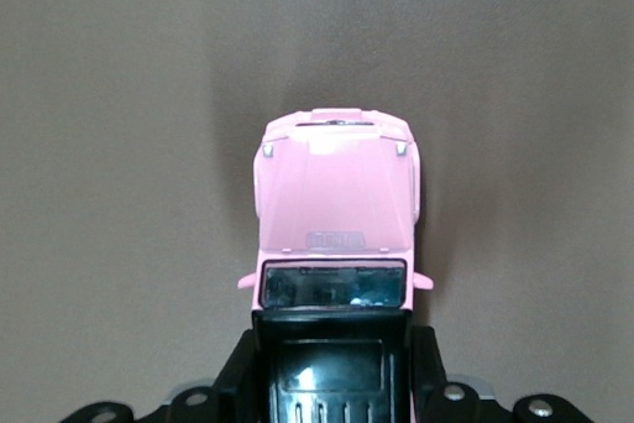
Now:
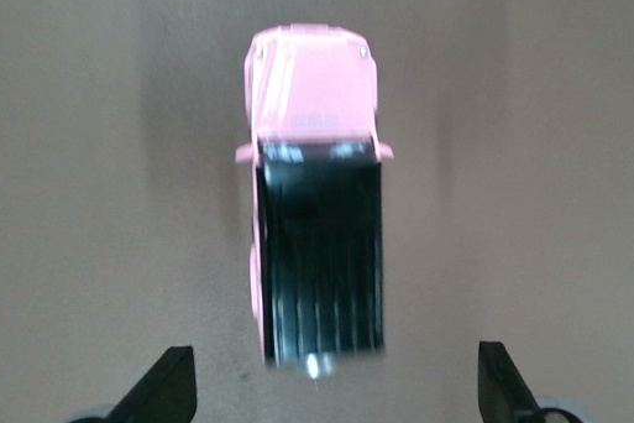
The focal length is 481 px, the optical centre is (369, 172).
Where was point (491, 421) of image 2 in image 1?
on the gripper
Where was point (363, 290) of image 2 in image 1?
moved
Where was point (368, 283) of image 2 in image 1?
moved
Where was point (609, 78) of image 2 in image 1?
out of view
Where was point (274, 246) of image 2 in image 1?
moved
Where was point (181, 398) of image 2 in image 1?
on the gripper
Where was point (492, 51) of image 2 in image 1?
out of view
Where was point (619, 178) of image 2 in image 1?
out of view
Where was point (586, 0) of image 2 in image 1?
out of view
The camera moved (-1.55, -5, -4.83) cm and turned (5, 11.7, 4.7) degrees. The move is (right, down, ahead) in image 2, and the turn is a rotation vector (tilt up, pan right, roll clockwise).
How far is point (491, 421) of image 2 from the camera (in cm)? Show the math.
Same point in image 1: it moves with the camera, so can't triangulate
Depth: about 13.1 cm
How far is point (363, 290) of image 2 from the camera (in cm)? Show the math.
Same point in image 1: it moved, so can't triangulate
Depth: about 14.1 cm
